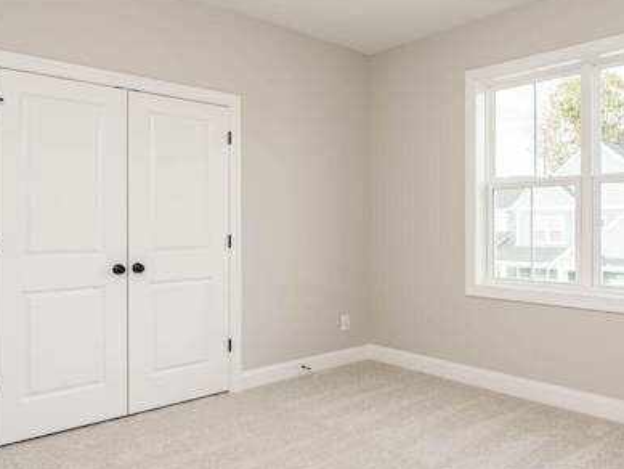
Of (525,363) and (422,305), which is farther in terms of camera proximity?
(422,305)

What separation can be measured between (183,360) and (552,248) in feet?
8.74

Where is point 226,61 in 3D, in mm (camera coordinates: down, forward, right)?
(-1269, 4072, -612)

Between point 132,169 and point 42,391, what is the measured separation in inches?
54.3

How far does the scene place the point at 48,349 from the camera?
3.44 meters

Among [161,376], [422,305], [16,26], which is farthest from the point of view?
[422,305]

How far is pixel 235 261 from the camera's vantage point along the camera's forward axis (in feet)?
13.7

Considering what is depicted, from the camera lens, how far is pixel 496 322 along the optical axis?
399 centimetres

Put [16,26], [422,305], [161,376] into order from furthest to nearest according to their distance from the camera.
[422,305] → [161,376] → [16,26]

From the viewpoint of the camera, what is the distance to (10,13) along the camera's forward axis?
3.21 meters

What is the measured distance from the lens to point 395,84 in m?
4.74

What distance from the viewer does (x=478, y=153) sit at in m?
4.11

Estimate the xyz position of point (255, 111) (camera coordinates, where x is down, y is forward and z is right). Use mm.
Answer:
(-945, 4254, -418)

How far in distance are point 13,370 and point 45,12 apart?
203cm

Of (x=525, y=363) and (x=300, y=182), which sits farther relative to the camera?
(x=300, y=182)

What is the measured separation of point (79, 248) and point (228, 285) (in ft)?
3.49

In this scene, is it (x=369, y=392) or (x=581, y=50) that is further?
(x=369, y=392)

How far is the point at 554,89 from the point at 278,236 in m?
2.35

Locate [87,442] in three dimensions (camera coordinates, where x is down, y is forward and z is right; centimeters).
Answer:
(114, 332, -122)

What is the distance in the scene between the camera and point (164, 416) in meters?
3.71

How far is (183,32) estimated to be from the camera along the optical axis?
385 centimetres

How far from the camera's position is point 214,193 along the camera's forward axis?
406 cm

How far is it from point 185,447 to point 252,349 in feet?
3.85
